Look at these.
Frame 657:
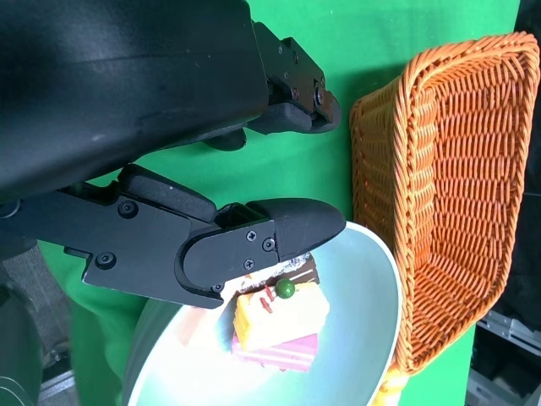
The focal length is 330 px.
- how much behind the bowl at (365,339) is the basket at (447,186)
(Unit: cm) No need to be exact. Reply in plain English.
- Subtracting the depth of the bowl at (365,339) from that of the basket at (447,186) gives 13 centimeters.
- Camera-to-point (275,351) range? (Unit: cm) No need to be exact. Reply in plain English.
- Point (275,351) sits 25 centimeters from the camera.
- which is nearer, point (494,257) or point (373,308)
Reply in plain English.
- Of point (494,257) and point (373,308), the shallower in depth is point (373,308).
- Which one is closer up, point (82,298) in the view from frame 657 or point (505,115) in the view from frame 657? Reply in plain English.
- Of point (82,298) in the view from frame 657 and point (505,115) in the view from frame 657, the camera is closer to point (82,298) in the view from frame 657.
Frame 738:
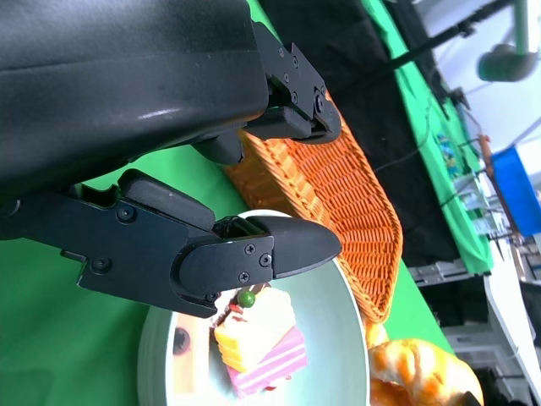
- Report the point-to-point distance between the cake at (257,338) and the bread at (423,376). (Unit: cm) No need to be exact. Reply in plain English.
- Straight-line distance, the cake at (257,338) to the bread at (423,376): 18 centimeters.
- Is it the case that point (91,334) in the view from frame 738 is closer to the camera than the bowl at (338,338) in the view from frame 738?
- Yes
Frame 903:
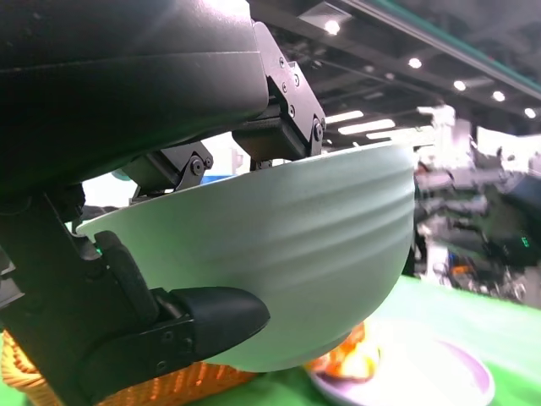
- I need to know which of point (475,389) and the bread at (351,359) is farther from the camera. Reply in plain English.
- Between point (475,389) and the bread at (351,359), the greater distance from the camera belongs to the bread at (351,359).
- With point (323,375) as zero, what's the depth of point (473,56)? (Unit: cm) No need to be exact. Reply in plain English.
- Depth-wise, point (473,56) exceeds point (323,375) by 369 centimeters.
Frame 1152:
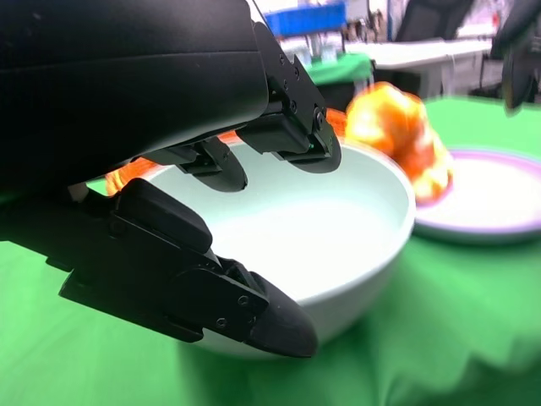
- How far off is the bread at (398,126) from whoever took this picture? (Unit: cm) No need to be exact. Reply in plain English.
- From the lens, the bread at (398,126) is about 39 centimeters away.
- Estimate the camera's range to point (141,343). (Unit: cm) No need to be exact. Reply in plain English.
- From where the picture was taken, point (141,343) is about 25 centimeters away.
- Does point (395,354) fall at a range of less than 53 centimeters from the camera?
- Yes
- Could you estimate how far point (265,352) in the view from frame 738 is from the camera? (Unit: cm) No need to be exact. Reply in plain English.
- The distance from the camera to point (265,352) in the view from frame 738 is 26 centimeters.
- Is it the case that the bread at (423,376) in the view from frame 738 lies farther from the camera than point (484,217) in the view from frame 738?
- No
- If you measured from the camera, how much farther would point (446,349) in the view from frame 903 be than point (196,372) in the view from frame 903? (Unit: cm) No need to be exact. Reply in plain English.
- The depth of point (446,349) in the view from frame 903 minus the depth of point (196,372) in the view from frame 903 comes out to 11 centimeters.
